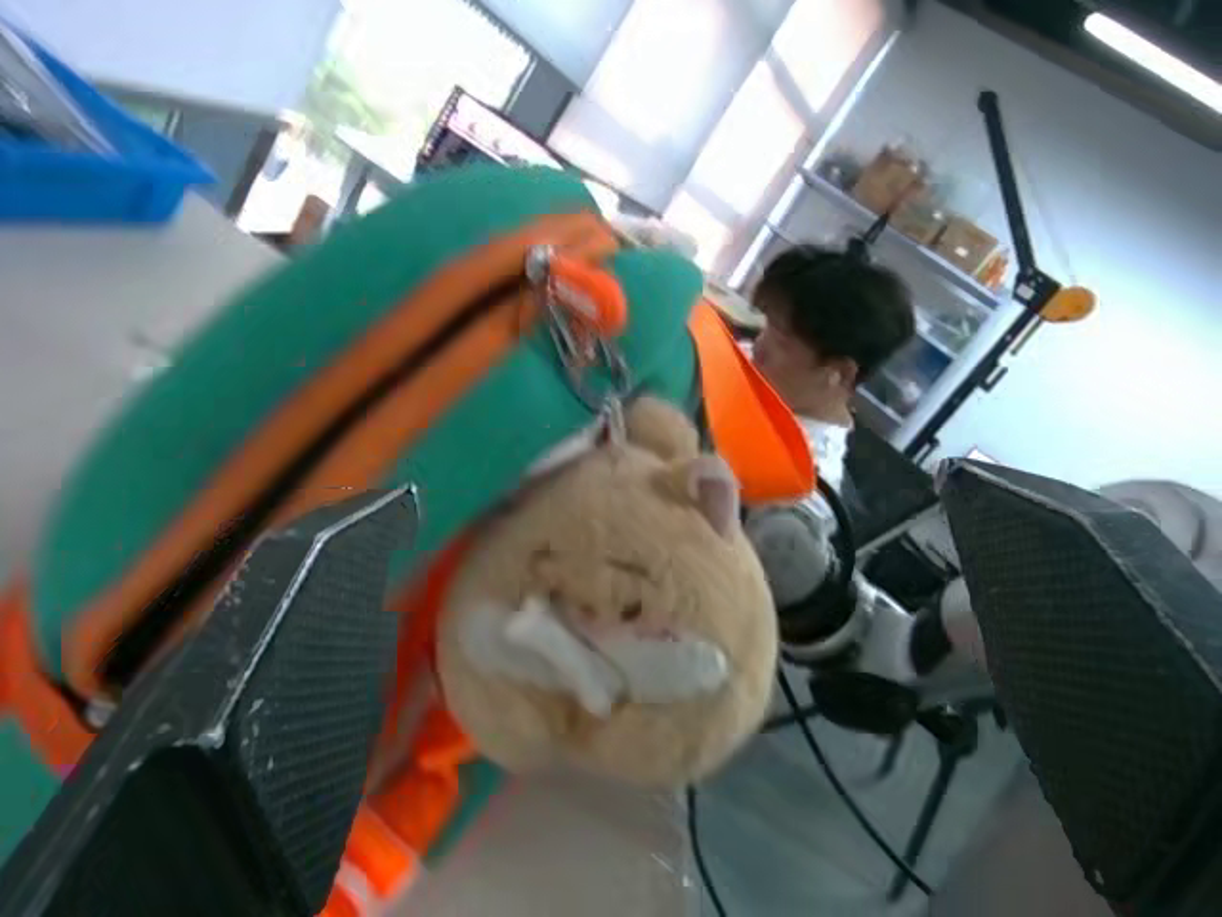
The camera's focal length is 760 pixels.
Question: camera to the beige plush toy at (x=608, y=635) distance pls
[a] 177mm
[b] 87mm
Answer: a

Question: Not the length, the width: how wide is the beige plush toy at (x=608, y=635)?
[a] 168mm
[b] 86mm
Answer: b

